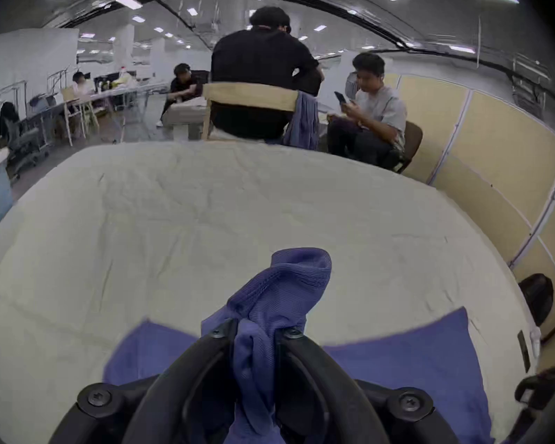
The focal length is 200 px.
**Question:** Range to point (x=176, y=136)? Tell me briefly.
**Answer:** The camera is separated from point (x=176, y=136) by 158.7 centimeters.

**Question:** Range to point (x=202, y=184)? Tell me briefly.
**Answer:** The camera is separated from point (x=202, y=184) by 42.4 centimeters.

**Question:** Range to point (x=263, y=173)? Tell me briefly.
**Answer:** The camera is separated from point (x=263, y=173) by 52.2 centimeters.

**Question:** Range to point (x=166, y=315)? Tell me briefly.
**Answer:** The camera is separated from point (x=166, y=315) by 19.1 centimeters.

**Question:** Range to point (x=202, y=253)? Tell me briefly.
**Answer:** The camera is separated from point (x=202, y=253) by 27.5 centimeters.

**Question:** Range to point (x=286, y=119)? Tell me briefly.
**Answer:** The camera is separated from point (x=286, y=119) by 80.0 centimeters.

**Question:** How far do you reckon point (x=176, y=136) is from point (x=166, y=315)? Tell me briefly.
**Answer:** Going straight from point (x=176, y=136) to point (x=166, y=315) covers 185.6 centimeters.

